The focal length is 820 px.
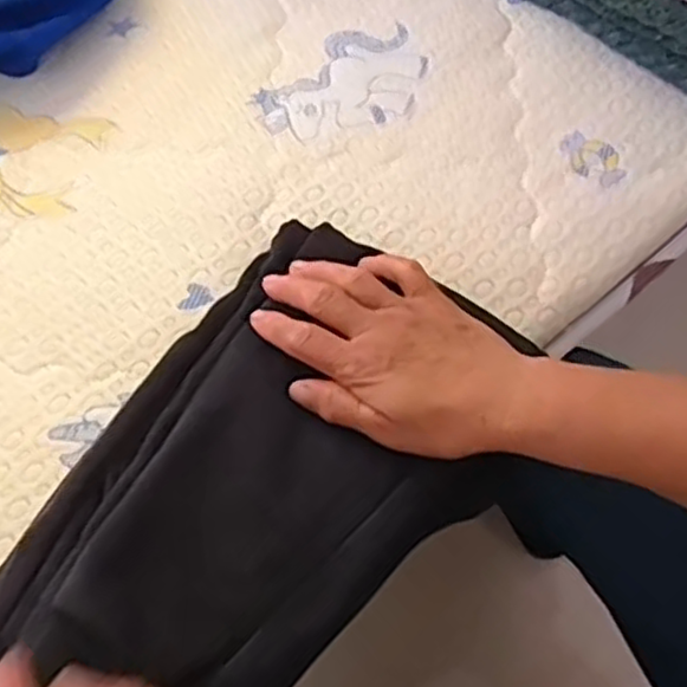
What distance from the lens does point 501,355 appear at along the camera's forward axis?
1.471ft

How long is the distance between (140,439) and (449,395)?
0.549 ft

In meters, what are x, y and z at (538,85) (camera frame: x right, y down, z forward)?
(0.145, -0.193, 0.585)

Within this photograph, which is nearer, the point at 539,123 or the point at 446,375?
the point at 446,375

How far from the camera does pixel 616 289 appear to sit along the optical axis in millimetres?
526

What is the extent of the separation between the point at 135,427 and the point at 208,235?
0.499 feet

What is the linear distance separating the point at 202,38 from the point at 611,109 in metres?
0.324

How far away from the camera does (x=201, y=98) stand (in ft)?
1.994

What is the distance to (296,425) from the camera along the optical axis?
1.504 feet

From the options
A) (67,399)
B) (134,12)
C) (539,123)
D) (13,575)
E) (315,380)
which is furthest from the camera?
(134,12)

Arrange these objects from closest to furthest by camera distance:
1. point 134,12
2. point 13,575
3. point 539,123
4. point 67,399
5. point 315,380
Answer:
1. point 13,575
2. point 315,380
3. point 67,399
4. point 539,123
5. point 134,12

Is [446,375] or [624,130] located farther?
[624,130]

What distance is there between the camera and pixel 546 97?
57.9cm

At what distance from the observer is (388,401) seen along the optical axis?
1.438 ft

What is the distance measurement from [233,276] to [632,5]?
338 millimetres

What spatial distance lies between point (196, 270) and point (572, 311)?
0.244m

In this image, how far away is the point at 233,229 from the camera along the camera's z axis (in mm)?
552

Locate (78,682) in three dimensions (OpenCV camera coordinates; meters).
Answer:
(-0.095, 0.120, 0.318)

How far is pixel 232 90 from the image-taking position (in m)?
0.609

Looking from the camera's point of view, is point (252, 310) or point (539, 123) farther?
point (539, 123)

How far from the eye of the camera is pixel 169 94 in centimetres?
61.1

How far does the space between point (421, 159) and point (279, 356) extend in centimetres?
18.5

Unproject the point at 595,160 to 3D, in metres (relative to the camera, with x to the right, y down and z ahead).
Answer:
(0.175, -0.128, 0.551)
